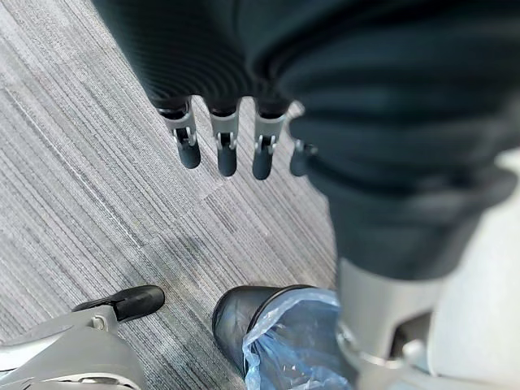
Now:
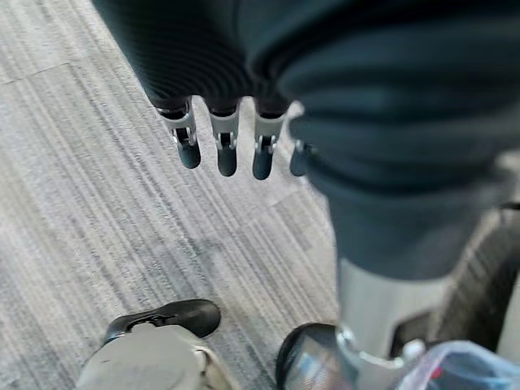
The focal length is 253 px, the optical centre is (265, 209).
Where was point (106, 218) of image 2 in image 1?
[57, 224]
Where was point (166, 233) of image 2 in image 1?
[112, 231]
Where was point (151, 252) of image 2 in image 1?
[100, 248]
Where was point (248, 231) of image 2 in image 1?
[183, 223]
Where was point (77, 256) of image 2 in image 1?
[36, 258]
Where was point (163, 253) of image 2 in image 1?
[111, 248]
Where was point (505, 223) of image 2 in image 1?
hidden
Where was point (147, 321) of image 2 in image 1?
[102, 304]
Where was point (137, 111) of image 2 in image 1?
[72, 130]
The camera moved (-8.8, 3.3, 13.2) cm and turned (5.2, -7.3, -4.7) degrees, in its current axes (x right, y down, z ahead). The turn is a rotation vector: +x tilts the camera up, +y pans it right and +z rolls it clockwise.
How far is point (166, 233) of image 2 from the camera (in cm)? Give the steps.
Same point in image 1: (112, 231)
Lens distortion: small
Corrected for the turn = (112, 231) rotated by (-5.2, 7.3, 4.7) degrees = (150, 241)
Parallax in x = 150 - 166 = -16 px
Pixels from centre = 150 - 265 = -115 px
Depth = (focal length * move right - pixels from centre * move ahead) / parallax = (253 * (-8.8) - (-115) * 13.2) / (-16) = (-2226.4 - (-1518)) / (-16) = -708.4 / (-16) = 44.3 cm
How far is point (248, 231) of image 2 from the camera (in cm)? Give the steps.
Same point in image 1: (183, 223)
Lens distortion: small
Corrected for the turn = (183, 223) rotated by (-5.2, 7.3, 4.7) degrees = (215, 240)
Parallax in x = 215 - 248 = -33 px
Pixels from centre = 215 - 265 = -50 px
Depth = (focal length * move right - pixels from centre * move ahead) / parallax = (253 * (-8.8) - (-50) * 13.2) / (-33) = (-2226.4 - (-660)) / (-33) = -1566.4 / (-33) = 47.5 cm
